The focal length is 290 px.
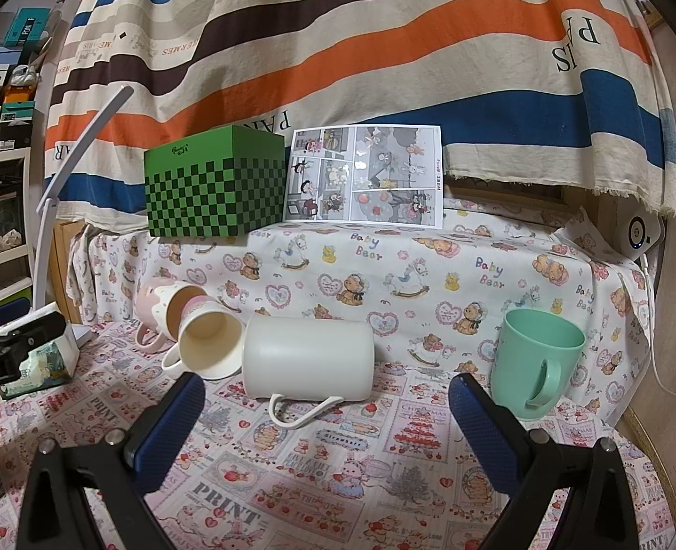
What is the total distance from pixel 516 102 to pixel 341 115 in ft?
0.840

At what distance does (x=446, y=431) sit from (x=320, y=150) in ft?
1.297

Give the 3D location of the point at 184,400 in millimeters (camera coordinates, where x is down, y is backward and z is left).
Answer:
(42, -81, 52)

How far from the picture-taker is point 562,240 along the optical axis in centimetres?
28.5

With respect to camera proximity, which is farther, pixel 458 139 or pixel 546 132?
pixel 458 139

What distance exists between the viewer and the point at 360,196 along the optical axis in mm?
389

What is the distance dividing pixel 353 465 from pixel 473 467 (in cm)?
9.7

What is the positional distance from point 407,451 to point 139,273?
19.41 inches

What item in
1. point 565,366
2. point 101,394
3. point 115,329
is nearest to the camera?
point 565,366

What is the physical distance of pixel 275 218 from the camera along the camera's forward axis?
40.2 centimetres

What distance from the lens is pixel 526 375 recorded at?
0.201m

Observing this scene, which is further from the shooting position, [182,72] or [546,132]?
[182,72]

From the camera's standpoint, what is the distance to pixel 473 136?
0.312 m

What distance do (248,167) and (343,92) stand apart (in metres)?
0.194

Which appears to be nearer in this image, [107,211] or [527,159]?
[527,159]

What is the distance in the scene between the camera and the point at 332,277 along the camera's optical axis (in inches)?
12.42

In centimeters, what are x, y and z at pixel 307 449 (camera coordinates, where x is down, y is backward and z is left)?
(13.8, -19.9, 2.3)

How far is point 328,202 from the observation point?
0.400 metres

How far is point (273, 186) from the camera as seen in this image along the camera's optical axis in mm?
385

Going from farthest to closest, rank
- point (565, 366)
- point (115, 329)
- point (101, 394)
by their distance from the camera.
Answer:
point (115, 329) → point (101, 394) → point (565, 366)

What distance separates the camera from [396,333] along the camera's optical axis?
31.4 centimetres

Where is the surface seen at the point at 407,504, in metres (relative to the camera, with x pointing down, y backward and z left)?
(0.154, -0.146, -0.049)

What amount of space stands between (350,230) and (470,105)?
9.00 inches
